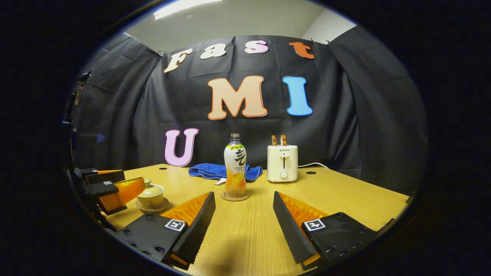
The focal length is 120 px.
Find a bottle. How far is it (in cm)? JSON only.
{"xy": [234, 153], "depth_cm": 32.5}
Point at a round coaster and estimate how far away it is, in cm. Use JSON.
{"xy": [224, 194], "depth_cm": 35.5}
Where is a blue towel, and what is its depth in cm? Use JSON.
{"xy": [210, 171], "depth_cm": 57.2}
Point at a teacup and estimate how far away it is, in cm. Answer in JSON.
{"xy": [150, 197], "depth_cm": 17.7}
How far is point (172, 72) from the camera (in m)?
0.814
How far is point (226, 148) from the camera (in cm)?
33.5
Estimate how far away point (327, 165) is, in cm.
64.9
